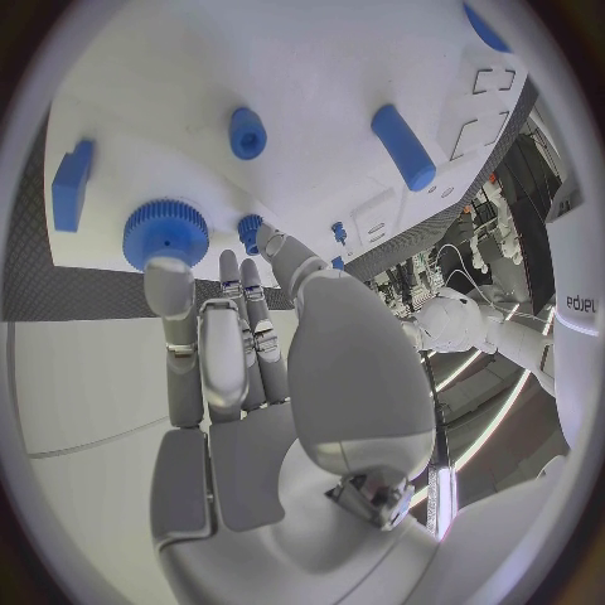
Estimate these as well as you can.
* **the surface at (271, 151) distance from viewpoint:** 7.4 cm
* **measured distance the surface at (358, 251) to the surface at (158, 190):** 30.4 cm
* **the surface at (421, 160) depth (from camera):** 5.6 cm
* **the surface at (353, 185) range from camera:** 13.5 cm
